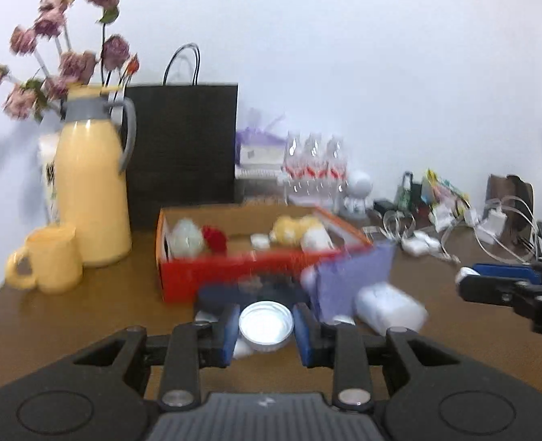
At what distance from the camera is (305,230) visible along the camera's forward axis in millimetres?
577

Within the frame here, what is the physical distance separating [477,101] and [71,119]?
1258 millimetres

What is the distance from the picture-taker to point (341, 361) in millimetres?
75

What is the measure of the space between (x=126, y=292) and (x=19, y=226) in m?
0.56

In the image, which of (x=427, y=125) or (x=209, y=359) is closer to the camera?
(x=209, y=359)

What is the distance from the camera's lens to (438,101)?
850mm

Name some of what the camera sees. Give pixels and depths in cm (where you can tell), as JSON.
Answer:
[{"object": "yellow mug", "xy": [52, 261], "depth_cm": 36.7}, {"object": "brown table", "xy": [68, 322], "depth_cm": 32.1}, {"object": "yellow jug", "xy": [92, 193], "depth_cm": 43.7}, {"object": "white bottle cap", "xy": [267, 326]}, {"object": "yellow plush toy", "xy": [294, 227], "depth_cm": 58.3}, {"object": "dark case", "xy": [254, 290], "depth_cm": 35.8}]

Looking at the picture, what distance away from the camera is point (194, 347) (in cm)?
8.3

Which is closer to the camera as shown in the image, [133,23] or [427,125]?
[133,23]

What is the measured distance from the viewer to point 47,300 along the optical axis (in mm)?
352

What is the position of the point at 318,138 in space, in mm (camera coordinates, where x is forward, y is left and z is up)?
(780, -125, 218)

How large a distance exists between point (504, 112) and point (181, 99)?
4.144 feet

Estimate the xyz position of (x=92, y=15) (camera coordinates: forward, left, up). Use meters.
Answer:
(0.525, 0.440, 0.520)

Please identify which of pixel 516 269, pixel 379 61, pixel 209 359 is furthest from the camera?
pixel 379 61

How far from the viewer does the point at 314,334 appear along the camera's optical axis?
104 millimetres

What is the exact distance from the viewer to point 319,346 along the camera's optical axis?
97mm

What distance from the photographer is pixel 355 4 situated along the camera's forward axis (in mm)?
682

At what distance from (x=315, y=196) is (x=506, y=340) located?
23.11 inches
